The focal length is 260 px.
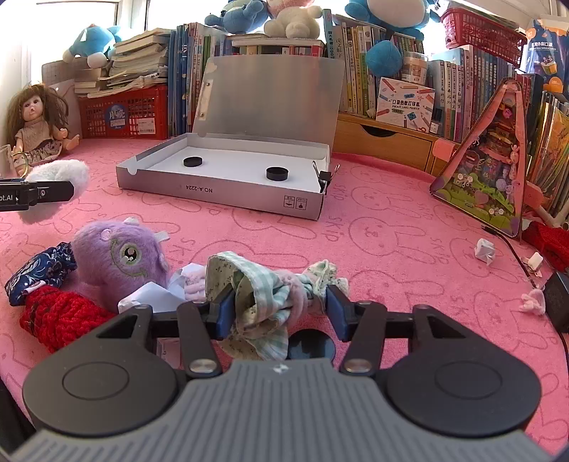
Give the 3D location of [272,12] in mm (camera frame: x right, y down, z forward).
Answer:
(-22, -543, 514)

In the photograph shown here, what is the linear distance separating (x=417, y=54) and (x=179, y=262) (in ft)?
1.83

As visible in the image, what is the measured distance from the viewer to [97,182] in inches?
14.35

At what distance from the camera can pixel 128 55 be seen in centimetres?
50.0

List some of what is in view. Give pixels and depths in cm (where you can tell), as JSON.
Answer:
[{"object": "black disc", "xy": [309, 347], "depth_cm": 15.7}, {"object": "box", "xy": [221, 188], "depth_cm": 31.2}, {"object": "purple plush", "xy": [118, 256], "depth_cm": 14.5}, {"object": "blue patterned cloth", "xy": [38, 269]}, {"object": "binder clip", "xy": [323, 175], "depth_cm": 34.0}]

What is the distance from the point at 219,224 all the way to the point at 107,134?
0.63m

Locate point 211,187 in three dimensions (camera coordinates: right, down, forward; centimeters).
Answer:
(-8.6, -4.7, 31.4)

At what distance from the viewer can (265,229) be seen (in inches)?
11.32

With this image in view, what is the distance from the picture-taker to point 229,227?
0.28 metres

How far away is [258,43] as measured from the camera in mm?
481

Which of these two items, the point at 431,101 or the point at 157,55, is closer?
the point at 431,101

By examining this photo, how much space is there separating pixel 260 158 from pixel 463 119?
0.44m

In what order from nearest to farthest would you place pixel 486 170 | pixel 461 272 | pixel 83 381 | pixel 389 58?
1. pixel 83 381
2. pixel 461 272
3. pixel 486 170
4. pixel 389 58

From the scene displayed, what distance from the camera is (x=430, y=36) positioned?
0.45 metres

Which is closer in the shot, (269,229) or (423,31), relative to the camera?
(269,229)

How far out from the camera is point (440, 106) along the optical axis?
0.43 meters

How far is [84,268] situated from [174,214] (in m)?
0.17

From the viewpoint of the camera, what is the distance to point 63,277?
6.70 inches
